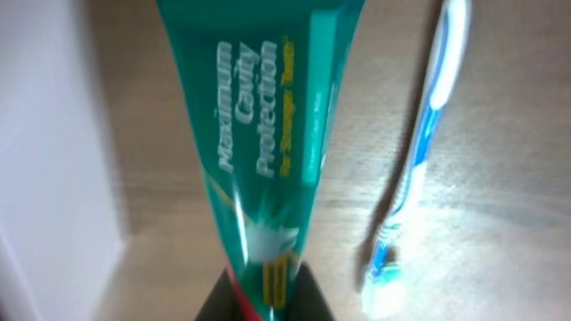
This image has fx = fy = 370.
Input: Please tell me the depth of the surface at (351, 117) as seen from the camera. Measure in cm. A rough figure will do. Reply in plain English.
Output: The surface at (351, 117) has a depth from the camera of 19 cm.
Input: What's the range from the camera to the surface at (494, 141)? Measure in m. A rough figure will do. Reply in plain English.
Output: The camera sees the surface at (494, 141) at a depth of 0.20 m.
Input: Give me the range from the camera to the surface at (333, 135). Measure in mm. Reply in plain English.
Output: The estimated depth of the surface at (333, 135) from the camera is 195 mm.
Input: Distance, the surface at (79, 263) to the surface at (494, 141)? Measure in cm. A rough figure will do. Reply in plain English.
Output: Measured in 3D, the distance from the surface at (79, 263) to the surface at (494, 141) is 25 cm.
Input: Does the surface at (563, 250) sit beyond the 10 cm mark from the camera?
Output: yes
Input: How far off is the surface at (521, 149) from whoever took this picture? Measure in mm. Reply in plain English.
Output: Seen from the camera, the surface at (521, 149) lies at a depth of 204 mm.
